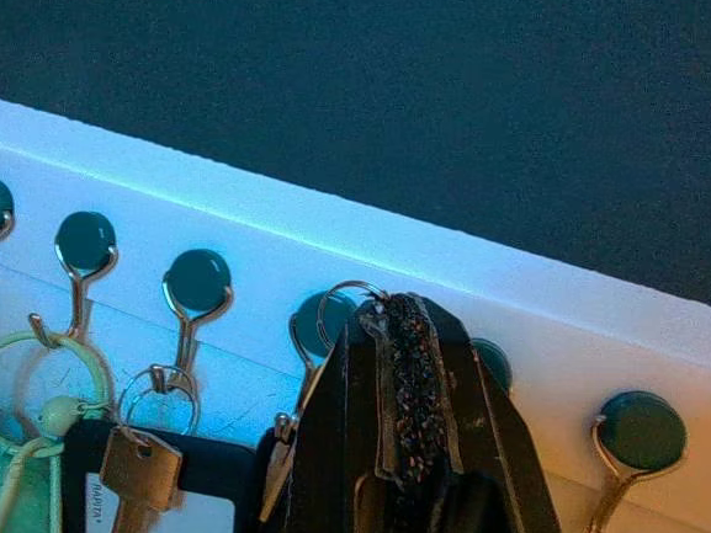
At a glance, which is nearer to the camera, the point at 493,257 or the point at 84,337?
the point at 493,257

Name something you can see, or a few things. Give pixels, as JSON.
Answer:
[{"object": "key ring", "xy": [351, 300]}]

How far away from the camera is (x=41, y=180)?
0.519ft

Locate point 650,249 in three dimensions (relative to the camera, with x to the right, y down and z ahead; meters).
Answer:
(0.074, -0.004, 0.124)

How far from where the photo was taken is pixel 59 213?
15.6 centimetres

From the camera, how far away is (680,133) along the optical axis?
121 mm

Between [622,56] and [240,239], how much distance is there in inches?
4.46

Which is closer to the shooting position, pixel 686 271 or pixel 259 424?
pixel 686 271

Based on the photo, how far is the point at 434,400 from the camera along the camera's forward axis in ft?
0.251

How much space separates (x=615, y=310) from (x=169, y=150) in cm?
13.4

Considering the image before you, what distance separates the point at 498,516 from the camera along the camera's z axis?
0.213 ft

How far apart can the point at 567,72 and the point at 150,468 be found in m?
0.161

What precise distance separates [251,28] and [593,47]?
9.5 centimetres

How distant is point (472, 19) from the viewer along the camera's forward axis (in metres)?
0.131

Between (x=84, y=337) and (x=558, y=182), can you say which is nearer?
(x=558, y=182)

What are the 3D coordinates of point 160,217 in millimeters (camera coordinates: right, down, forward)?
(-60, -15, 150)

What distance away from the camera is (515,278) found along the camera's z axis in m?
0.130

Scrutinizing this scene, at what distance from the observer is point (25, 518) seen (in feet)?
0.485
